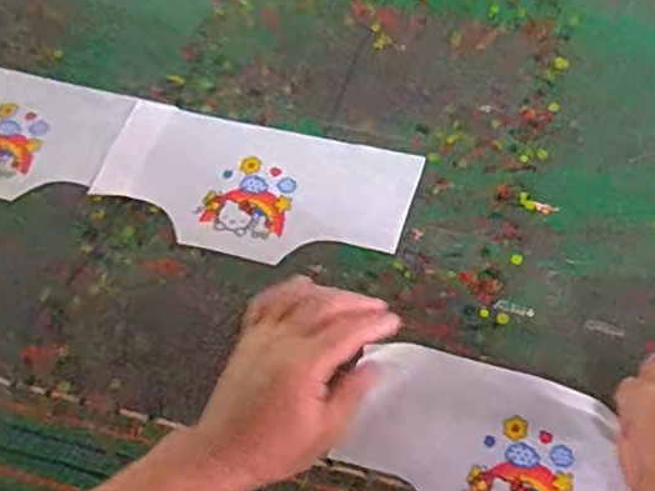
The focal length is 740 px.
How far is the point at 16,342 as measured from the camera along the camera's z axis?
0.67 m

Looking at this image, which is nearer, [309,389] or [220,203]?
[309,389]

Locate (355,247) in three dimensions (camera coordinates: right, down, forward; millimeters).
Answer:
(28, 2, 657)

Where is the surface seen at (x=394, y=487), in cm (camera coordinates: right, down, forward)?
(5.2, 18.2, 55.7)

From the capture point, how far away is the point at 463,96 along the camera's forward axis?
70.5cm

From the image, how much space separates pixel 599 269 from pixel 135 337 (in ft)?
1.30

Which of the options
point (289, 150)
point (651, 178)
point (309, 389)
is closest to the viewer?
point (309, 389)

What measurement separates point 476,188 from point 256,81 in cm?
23.9

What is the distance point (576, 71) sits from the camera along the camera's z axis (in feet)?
2.30

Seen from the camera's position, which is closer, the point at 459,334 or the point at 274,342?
the point at 274,342

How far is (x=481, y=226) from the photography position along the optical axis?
645 mm

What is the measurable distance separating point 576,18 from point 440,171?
0.23 m

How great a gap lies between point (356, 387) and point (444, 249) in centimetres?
15.8

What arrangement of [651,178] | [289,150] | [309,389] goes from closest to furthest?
[309,389] < [651,178] < [289,150]

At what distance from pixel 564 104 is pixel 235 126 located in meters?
0.31

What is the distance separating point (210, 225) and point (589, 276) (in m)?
0.33

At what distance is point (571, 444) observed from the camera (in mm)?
543

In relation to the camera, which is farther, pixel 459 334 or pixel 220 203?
pixel 220 203

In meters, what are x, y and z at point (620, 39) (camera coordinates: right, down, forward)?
(0.297, -0.210, 0.709)

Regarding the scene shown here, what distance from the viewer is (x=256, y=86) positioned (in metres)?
0.74

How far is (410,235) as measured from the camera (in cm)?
65.3

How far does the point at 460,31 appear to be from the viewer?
0.74 meters

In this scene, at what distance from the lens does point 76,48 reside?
2.717ft
